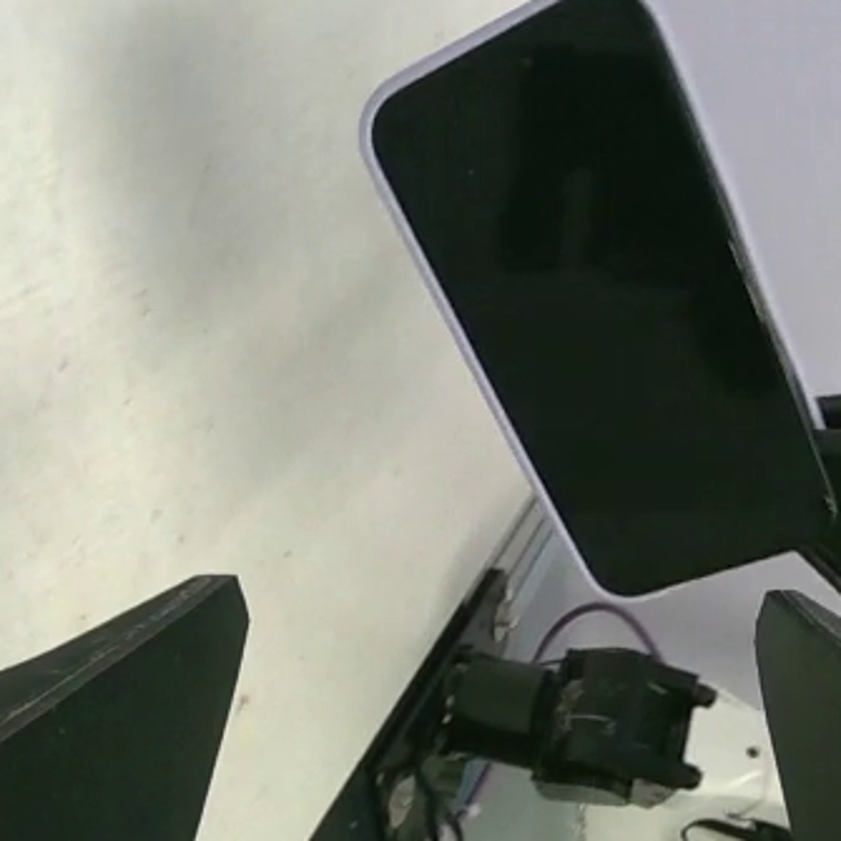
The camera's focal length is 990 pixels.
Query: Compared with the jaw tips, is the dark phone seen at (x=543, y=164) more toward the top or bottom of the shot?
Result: top
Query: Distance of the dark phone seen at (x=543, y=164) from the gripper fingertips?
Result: 11.3cm
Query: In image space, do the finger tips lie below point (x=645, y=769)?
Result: no
